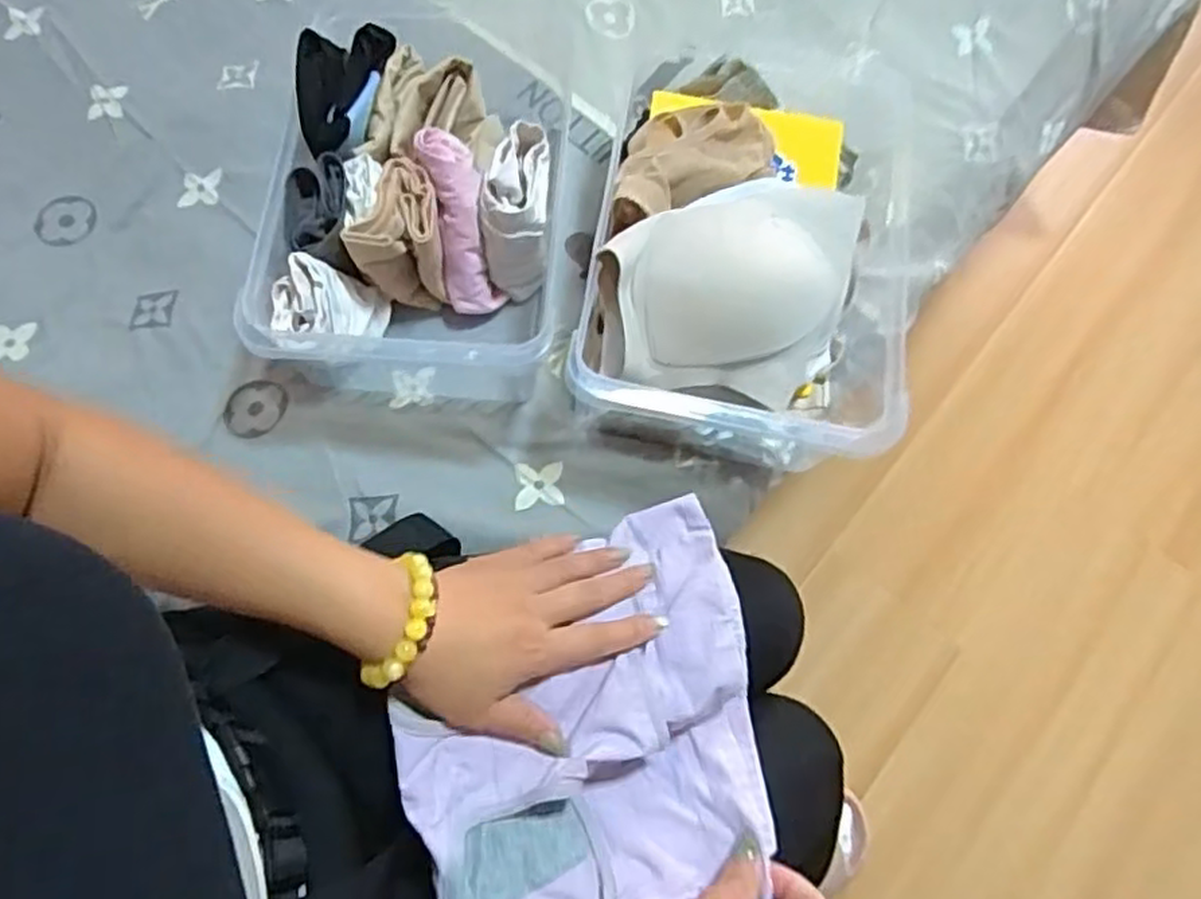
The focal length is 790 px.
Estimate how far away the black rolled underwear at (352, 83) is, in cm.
63.3
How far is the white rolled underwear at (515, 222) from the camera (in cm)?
65.3
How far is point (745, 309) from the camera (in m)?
0.550
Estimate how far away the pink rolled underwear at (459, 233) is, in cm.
64.2
